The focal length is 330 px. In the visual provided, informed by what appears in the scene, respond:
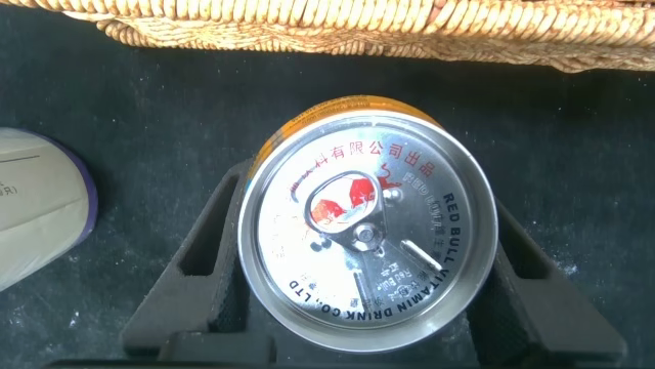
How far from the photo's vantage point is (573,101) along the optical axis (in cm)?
15.0

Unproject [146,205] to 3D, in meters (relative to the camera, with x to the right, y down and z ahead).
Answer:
(-0.087, 0.008, 0.161)

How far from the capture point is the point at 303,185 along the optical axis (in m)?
0.08

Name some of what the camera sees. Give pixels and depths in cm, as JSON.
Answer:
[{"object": "can", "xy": [369, 236], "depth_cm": 8.6}]

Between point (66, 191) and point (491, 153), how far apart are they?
0.619 feet

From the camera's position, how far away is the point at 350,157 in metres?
0.08

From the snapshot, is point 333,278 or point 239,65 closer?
point 333,278

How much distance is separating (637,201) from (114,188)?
0.26 meters

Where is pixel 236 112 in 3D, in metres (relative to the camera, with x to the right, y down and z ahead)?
(-0.040, -0.034, 0.150)

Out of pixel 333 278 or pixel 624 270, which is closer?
pixel 333 278

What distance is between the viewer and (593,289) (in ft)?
0.56

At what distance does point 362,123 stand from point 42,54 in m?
0.15

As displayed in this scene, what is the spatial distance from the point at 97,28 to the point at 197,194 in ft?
0.27

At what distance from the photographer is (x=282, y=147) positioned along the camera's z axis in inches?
3.21

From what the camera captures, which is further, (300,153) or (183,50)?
(183,50)

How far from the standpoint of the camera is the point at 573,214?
16.3 centimetres

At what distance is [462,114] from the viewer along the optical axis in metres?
0.15

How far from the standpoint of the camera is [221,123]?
151mm
